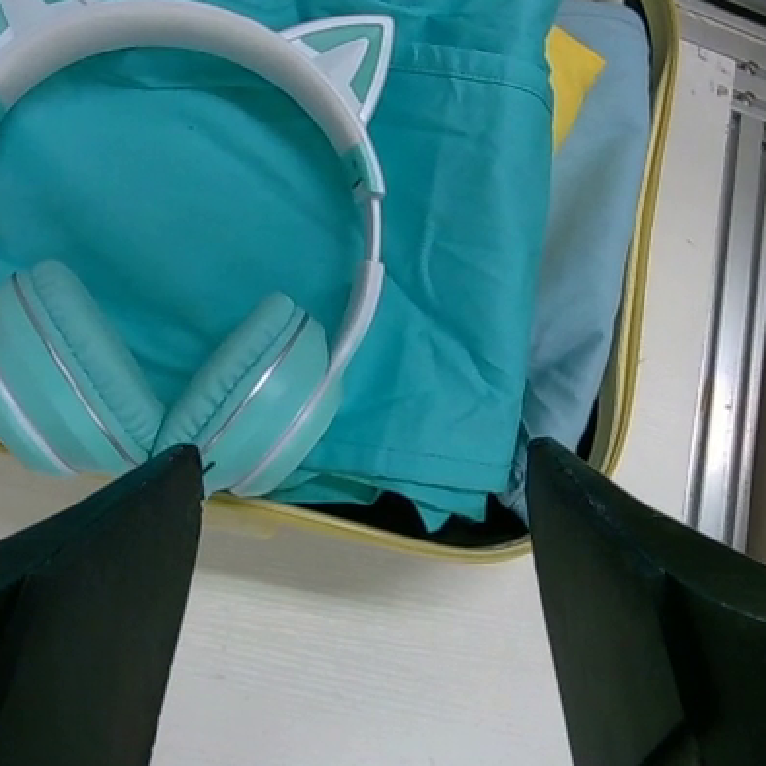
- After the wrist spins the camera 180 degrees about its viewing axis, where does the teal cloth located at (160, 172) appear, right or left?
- Right
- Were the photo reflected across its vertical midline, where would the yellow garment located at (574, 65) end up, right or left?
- Left
